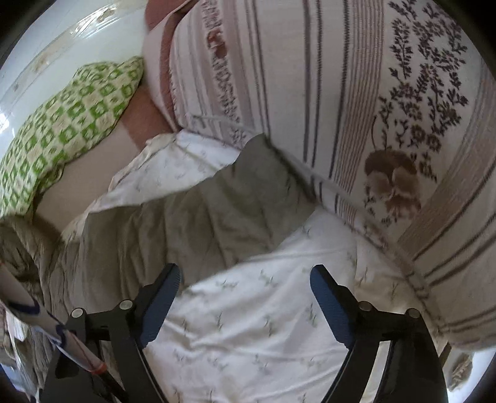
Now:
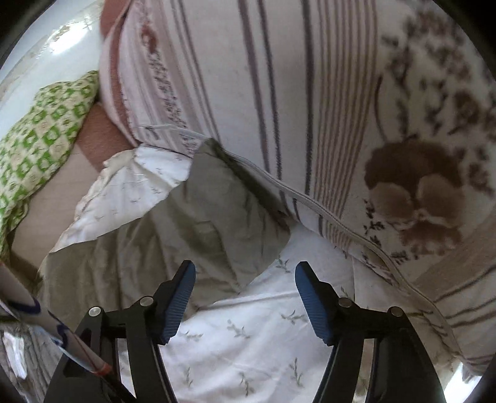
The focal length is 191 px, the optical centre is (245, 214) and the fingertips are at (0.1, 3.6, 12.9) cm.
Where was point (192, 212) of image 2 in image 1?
[238, 188]
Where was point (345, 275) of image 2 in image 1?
[351, 243]
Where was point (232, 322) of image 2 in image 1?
[264, 272]
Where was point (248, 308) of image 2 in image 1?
[279, 261]
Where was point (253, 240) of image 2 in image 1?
[289, 209]
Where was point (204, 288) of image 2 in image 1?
[245, 244]
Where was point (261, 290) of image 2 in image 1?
[289, 249]
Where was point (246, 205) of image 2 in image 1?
[287, 185]
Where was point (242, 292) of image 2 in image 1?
[274, 250]
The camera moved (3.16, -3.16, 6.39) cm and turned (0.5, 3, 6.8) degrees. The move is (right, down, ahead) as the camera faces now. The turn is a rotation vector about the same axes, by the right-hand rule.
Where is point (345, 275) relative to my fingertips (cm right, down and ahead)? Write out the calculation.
Same point in image 1: (351, 243)
Lens distortion: too large to triangulate
Depth ≈ 14.9 cm
Right of the camera ≈ 9.1 cm
Down from the camera ≈ 5.5 cm
From the fingertips = (right, down, depth) - fingertips = (9.1, 5.5, 14.9) - (0.1, 3.6, 12.9) = (9.0, 1.9, 2.0) cm
Would closing now pinch that exact spot? no
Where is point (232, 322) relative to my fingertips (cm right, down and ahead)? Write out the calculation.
Same point in image 1: (264, 272)
Lens distortion: too large to triangulate
Depth ≈ 15.9 cm
Right of the camera ≈ -1.2 cm
Down from the camera ≈ 10.2 cm
From the fingertips = (right, down, depth) - fingertips = (-1.2, 10.2, 15.9) - (0.1, 3.6, 12.9) = (-1.3, 6.6, 3.0) cm
Would closing now pinch that exact spot? no
